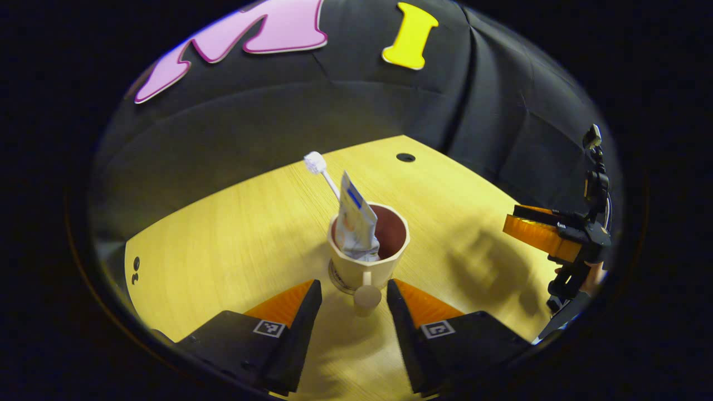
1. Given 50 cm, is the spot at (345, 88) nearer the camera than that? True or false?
true
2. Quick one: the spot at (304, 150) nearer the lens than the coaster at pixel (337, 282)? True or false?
false
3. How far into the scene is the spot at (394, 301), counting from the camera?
11.7 cm
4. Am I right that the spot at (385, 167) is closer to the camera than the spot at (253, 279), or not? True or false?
false
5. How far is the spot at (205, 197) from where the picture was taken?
32.3 cm
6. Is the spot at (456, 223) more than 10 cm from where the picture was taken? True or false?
true
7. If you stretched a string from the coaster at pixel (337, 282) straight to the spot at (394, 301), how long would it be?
11.9 cm
